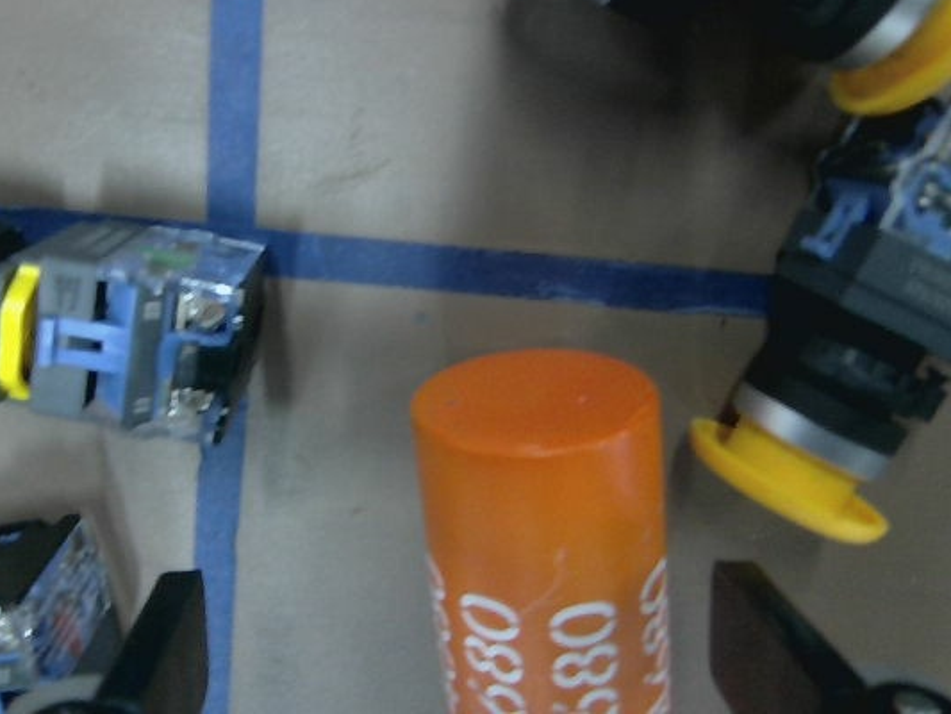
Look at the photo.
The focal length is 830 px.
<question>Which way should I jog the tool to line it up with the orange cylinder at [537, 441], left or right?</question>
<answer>Right.</answer>
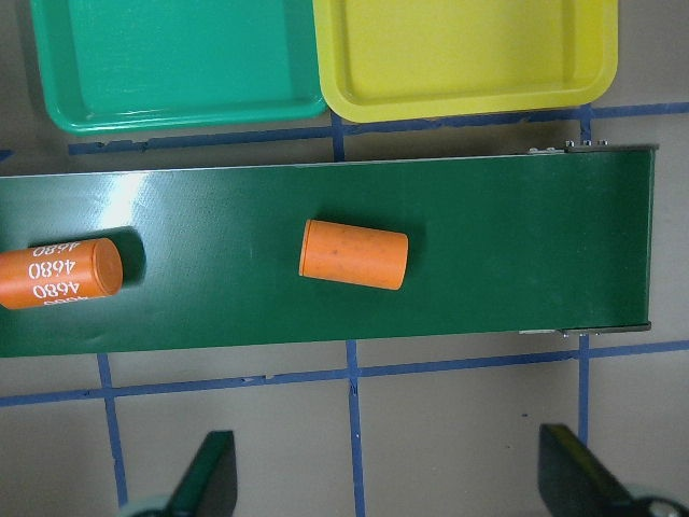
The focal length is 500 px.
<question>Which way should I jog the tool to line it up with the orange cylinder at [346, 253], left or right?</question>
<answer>Left.</answer>
